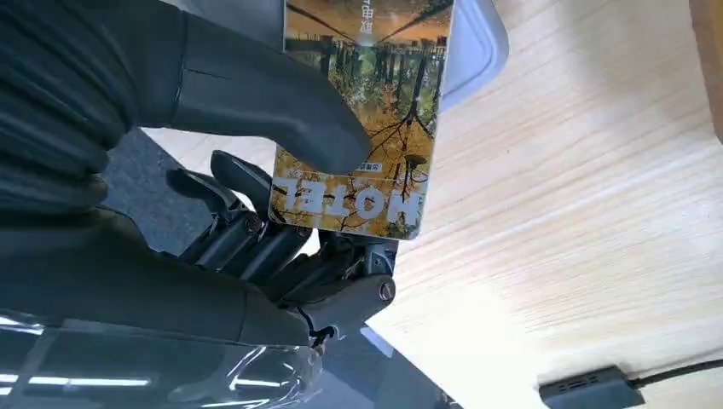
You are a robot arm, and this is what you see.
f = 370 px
In this photo, of the spot at pixel 565,377 and the spot at pixel 471,68, the more distant one is the spot at pixel 565,377.
The spot at pixel 565,377 and the spot at pixel 471,68 are 31.5 cm apart.
